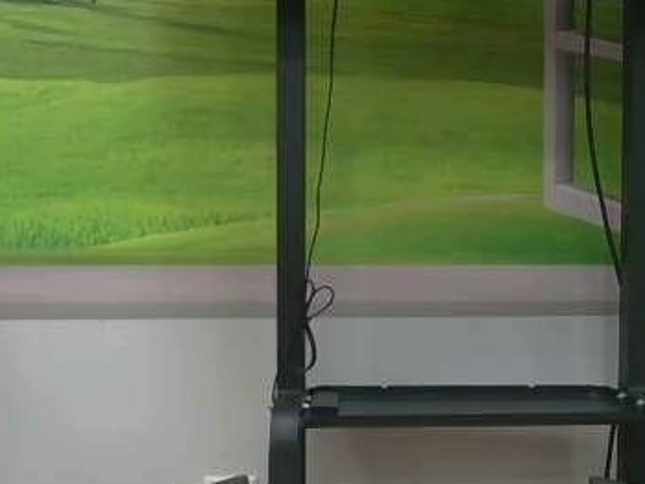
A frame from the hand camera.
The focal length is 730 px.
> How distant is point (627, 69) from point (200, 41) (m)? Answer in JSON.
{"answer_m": 0.654}
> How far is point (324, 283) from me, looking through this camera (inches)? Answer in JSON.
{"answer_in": 46.3}
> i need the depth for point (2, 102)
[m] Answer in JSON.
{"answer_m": 1.181}
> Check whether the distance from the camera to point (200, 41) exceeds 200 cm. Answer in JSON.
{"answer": false}
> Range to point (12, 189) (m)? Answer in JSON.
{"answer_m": 1.174}
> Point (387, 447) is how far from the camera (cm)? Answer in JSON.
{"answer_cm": 115.9}
